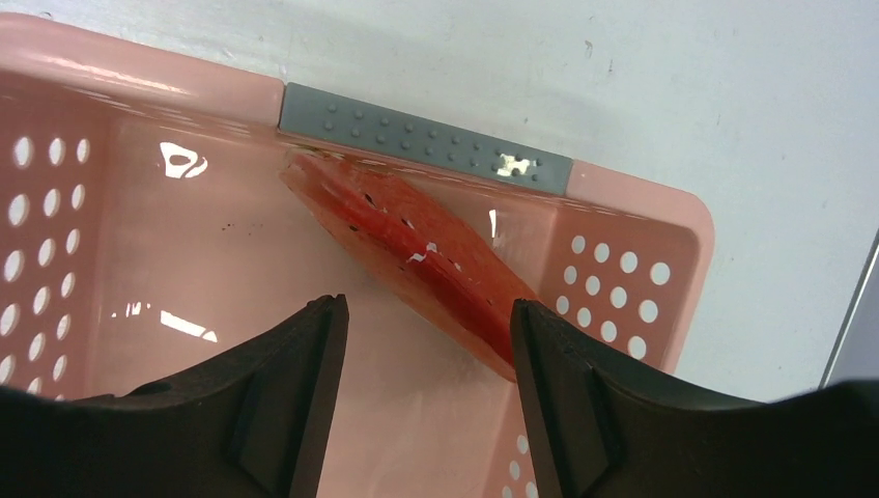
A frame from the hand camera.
For the basket at pixel (166,249) to come in line with the fixed gripper, does it have to move right?
1. Yes
2. No
1
Consider the red slice. Is the basket at pixel (166,249) to its right or its left in the image?
1. right
2. left
2
